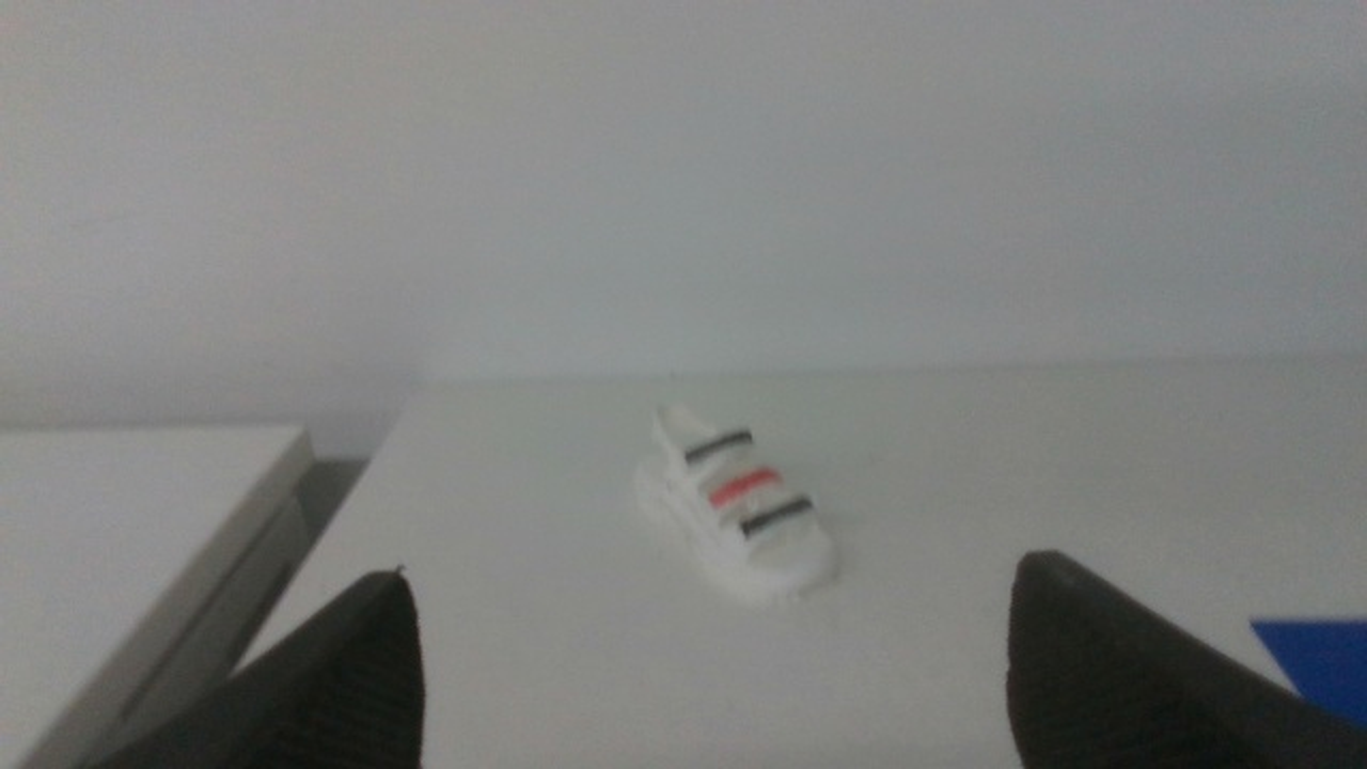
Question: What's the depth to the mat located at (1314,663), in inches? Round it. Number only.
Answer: 15

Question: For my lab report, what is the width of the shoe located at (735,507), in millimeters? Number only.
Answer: 57

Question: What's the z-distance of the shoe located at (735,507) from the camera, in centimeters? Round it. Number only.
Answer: 44

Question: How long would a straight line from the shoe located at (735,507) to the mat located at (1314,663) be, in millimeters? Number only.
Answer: 236

